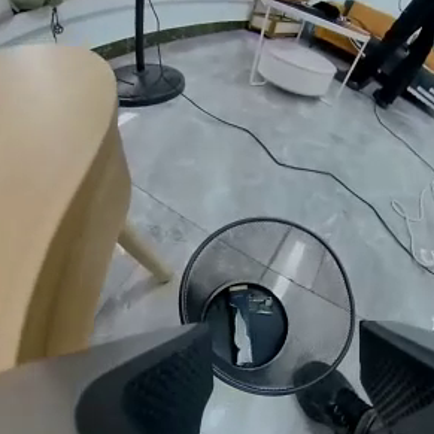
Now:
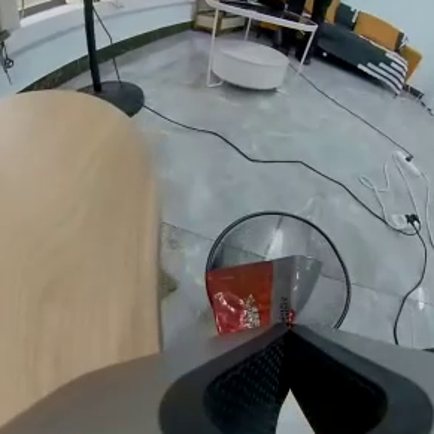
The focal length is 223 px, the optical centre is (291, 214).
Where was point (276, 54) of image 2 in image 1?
[325, 63]
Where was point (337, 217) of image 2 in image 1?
[360, 240]
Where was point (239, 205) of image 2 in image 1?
[256, 207]
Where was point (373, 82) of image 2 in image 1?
[421, 107]
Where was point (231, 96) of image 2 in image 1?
[272, 97]
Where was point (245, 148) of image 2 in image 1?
[275, 150]
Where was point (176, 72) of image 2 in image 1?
[222, 66]
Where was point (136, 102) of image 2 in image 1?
[174, 87]
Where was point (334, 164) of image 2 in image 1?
[367, 183]
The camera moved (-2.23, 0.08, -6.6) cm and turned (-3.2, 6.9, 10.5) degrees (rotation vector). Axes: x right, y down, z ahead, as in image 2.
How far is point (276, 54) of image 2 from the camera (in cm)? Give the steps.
In image 1: (325, 63)
Lens distortion: too large to triangulate
Estimated depth ≈ 122.2 cm
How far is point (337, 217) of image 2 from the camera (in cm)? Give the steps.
In image 1: (360, 240)
Lens distortion: small
Without the rotation = (360, 240) rotated by (3.2, -6.9, -10.5) degrees = (334, 217)
Disparity in x = 334 - 337 = -3 px, too small to triangulate
Estimated depth ≈ 83.2 cm
